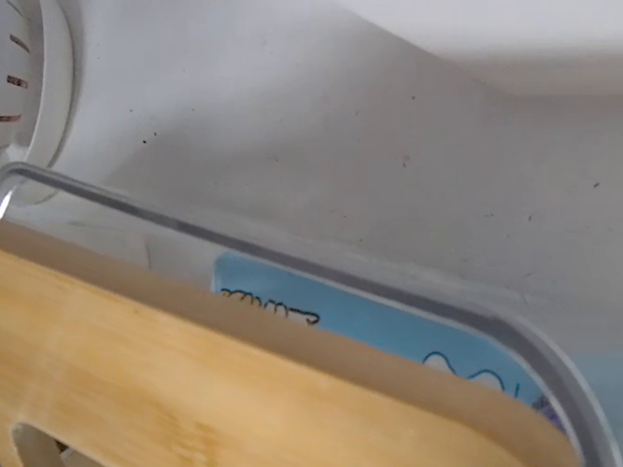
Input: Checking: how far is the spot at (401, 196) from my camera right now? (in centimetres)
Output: ~23.1 cm.
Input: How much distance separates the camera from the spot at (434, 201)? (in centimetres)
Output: ~21.9 cm.
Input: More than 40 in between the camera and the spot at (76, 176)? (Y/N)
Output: N.
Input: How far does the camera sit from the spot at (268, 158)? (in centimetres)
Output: ~29.4 cm.
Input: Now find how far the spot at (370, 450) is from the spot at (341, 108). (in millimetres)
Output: ~194 mm.
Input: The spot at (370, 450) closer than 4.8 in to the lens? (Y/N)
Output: Y.
